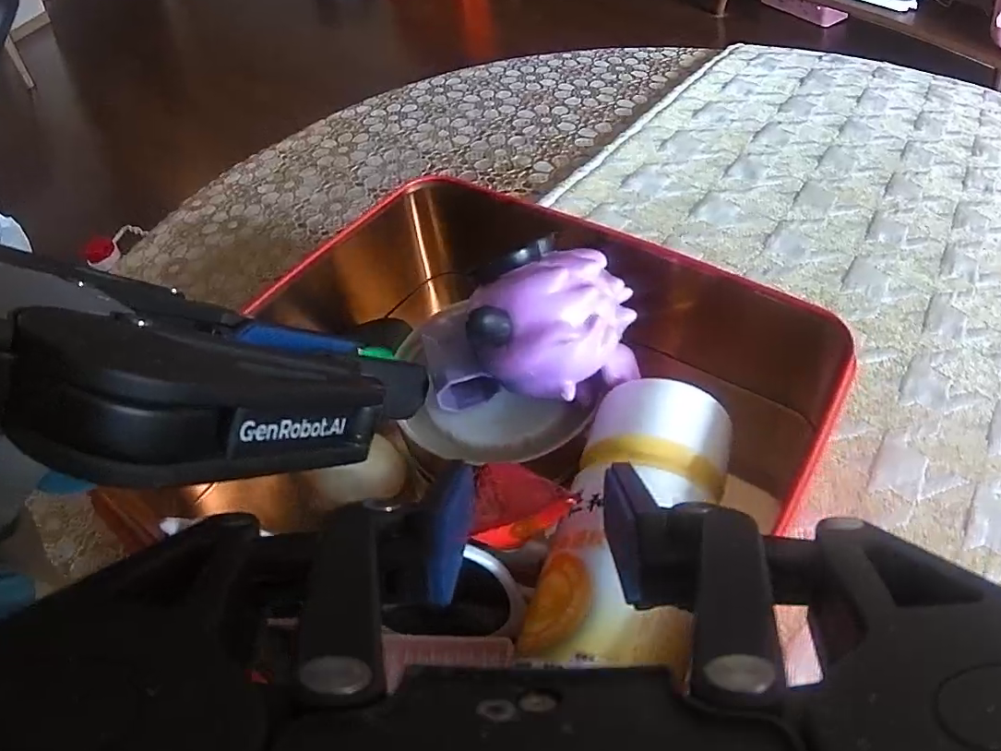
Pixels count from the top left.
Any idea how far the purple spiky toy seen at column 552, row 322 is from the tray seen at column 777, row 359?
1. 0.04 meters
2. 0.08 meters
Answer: 2
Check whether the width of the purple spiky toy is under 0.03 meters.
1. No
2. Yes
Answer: 1
